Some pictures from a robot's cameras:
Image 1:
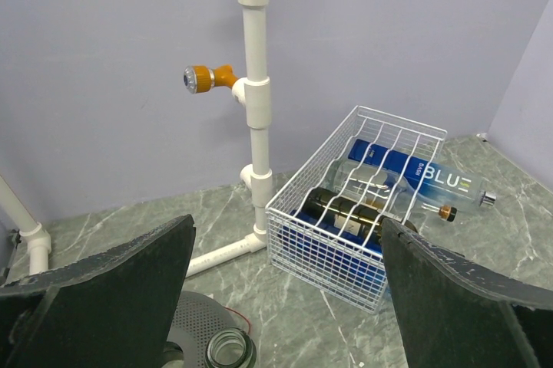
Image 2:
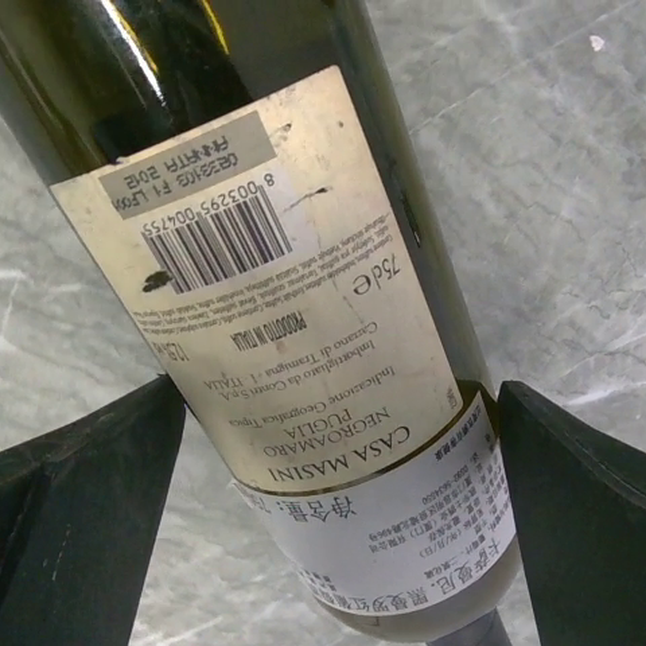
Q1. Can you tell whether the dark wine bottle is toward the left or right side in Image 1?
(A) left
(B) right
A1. B

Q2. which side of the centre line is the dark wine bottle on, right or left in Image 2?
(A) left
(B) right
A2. A

